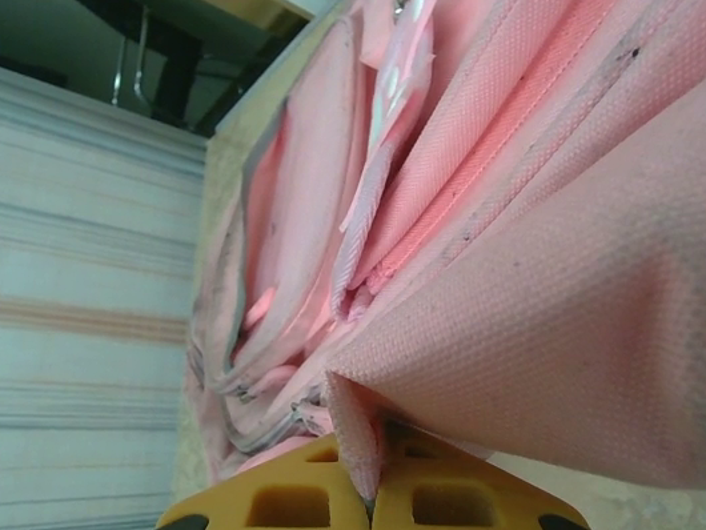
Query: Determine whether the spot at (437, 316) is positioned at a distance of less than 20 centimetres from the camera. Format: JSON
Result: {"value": true}
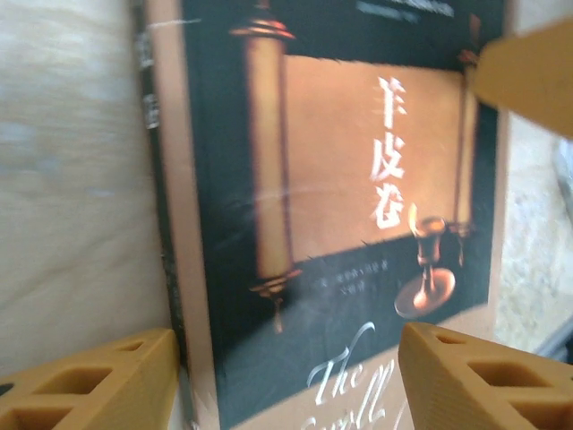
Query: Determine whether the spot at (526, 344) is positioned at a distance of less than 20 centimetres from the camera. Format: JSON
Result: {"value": false}
